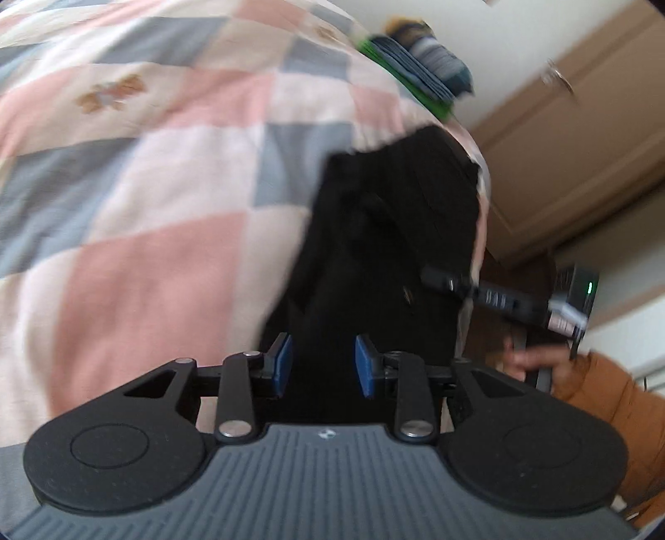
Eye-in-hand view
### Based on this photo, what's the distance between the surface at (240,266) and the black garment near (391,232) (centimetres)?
16.1 cm

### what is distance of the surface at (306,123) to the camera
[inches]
13.4 in

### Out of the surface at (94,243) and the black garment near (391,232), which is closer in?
the surface at (94,243)

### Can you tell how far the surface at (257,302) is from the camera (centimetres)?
21.3 cm

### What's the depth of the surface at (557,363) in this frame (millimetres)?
248 mm

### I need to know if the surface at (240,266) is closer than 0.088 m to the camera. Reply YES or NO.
NO

